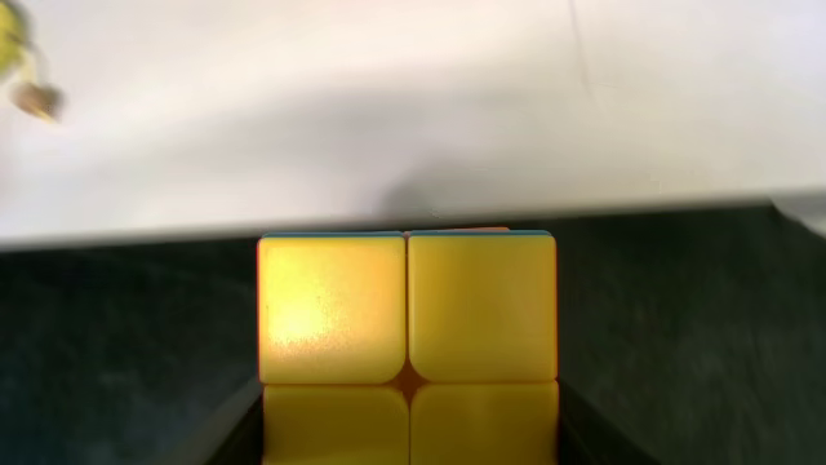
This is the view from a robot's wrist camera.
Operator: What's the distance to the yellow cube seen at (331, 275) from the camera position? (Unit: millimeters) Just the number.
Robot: 70
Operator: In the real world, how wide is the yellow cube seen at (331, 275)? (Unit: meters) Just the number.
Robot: 0.024
